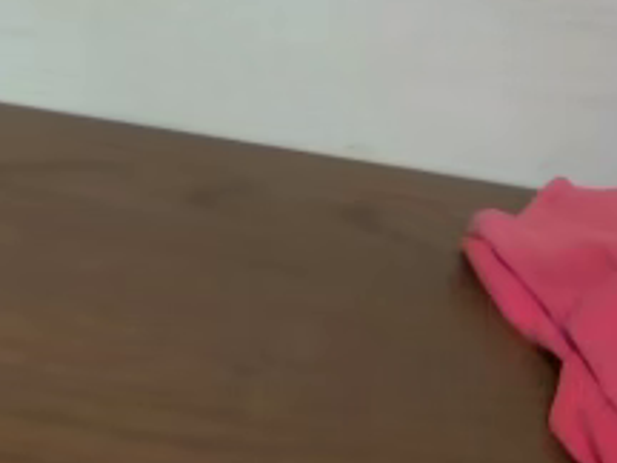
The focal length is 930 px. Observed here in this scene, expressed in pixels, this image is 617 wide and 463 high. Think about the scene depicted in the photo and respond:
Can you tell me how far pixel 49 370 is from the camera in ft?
1.21

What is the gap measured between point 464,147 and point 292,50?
130 mm

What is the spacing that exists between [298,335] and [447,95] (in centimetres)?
24.1

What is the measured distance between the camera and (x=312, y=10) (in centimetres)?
58.2

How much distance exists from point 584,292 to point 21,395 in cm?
28.2

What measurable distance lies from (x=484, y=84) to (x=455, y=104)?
0.02 meters

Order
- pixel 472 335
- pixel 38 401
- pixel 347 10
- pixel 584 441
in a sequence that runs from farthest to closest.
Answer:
pixel 347 10 > pixel 472 335 > pixel 584 441 > pixel 38 401

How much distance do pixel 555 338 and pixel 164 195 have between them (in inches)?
8.55

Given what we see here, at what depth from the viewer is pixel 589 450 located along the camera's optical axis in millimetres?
404

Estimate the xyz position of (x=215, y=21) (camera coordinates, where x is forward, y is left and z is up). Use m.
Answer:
(0.580, 0.059, 0.130)

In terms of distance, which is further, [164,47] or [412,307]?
[164,47]

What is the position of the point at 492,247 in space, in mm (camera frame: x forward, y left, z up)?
(522, -94, -9)

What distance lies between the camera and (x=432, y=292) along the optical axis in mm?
497

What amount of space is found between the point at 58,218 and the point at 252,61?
7.11 inches

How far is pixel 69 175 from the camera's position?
523mm

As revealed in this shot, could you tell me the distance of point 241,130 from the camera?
0.61m

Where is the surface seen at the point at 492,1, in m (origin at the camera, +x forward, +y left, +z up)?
(0.589, -0.105, 0.137)

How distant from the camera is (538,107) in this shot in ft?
2.05

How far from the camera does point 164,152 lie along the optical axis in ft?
1.90

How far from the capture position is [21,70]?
58.2cm

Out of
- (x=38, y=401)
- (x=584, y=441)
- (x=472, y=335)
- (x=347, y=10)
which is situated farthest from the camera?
(x=347, y=10)
